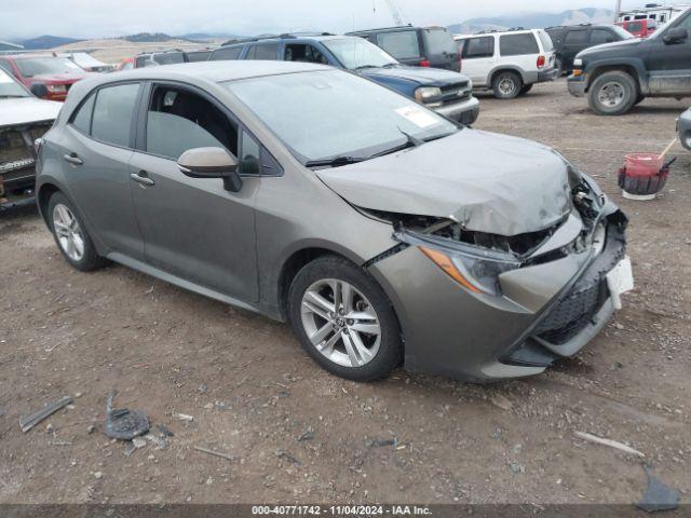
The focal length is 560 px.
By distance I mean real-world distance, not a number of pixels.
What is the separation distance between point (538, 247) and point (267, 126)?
1.58 m

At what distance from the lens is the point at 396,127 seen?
354cm

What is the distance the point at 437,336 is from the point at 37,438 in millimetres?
2097

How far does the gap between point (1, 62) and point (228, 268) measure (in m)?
12.8

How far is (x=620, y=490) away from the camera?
2295mm

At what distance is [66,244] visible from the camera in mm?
4867

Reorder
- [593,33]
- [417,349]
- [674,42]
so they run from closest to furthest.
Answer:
[417,349]
[674,42]
[593,33]

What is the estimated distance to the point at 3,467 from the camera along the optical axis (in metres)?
2.68

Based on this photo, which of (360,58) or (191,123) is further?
(360,58)

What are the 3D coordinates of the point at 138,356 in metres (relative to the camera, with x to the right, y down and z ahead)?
(-1.30, 0.61, 3.51)

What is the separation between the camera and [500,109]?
1277 cm

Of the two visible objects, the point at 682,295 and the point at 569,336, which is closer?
the point at 569,336

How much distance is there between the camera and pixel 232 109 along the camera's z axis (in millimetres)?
3186

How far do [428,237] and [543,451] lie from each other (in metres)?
1.09

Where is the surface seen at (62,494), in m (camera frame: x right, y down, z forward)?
(-1.26, 1.05, 2.49)

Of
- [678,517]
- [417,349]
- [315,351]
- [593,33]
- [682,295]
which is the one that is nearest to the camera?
[678,517]

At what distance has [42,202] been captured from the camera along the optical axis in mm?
4914

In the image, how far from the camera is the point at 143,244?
3900 millimetres

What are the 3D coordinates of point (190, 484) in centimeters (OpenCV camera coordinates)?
(-69, 100, 249)

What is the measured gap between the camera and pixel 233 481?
2.48 meters

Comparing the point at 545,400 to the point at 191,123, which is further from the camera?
the point at 191,123

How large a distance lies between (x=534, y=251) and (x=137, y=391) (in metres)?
2.27

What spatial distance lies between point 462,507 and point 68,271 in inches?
159
